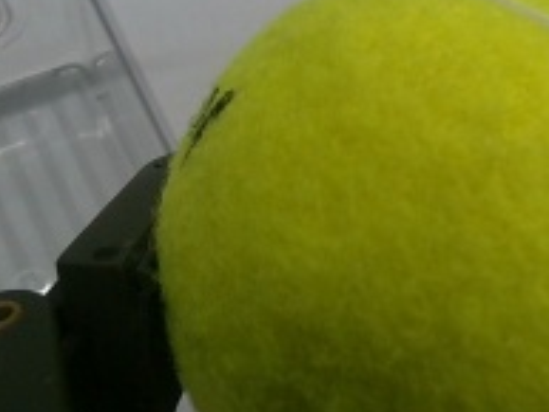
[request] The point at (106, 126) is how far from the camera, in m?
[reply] It's roughly 0.234 meters from the lens.
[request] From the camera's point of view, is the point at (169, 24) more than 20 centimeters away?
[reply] yes
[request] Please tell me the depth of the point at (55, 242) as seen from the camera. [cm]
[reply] It's about 22.1 centimeters away.
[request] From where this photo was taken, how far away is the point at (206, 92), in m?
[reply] It's about 0.242 meters away.
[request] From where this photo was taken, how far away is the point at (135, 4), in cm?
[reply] It's roughly 24.9 centimeters from the lens.
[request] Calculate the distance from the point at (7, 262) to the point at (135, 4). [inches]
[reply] Estimated: 4.3 inches.
